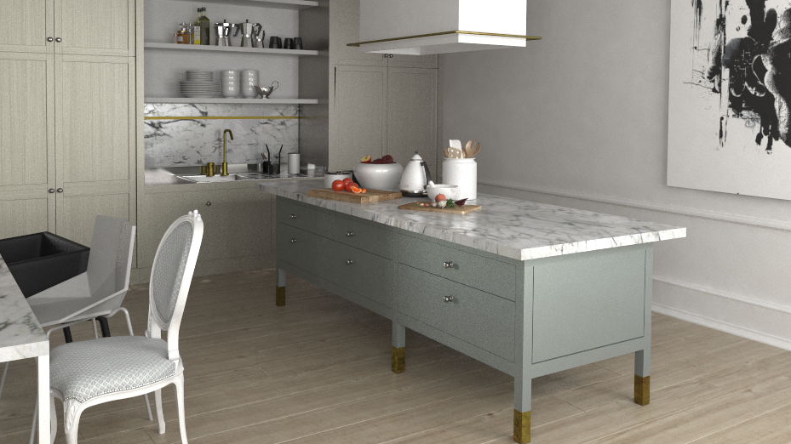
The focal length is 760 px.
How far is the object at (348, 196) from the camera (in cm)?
385.4
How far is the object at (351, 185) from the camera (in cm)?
384.7
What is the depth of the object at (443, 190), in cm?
369.8
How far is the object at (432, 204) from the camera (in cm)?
345.3
